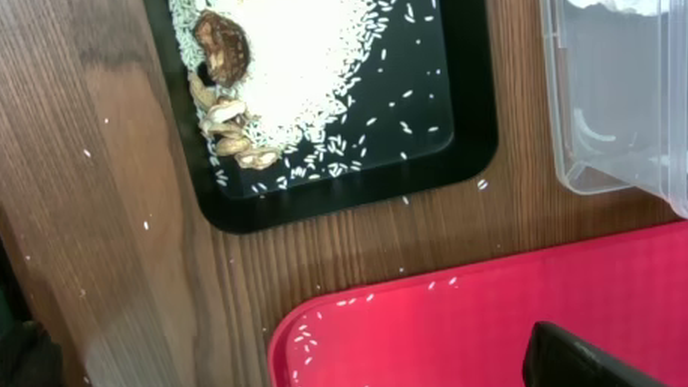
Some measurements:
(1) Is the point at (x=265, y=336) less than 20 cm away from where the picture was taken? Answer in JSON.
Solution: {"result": false}
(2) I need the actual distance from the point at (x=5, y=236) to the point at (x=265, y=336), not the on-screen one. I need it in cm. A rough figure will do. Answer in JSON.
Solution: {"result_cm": 19}
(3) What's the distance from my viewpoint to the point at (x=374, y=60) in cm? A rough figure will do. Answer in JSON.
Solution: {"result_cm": 32}
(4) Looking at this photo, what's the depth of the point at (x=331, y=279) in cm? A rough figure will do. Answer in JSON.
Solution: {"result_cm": 36}
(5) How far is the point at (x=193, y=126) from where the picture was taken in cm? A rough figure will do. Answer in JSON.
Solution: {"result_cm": 30}
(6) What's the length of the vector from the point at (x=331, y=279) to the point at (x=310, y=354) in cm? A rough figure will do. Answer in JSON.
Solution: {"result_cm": 6}
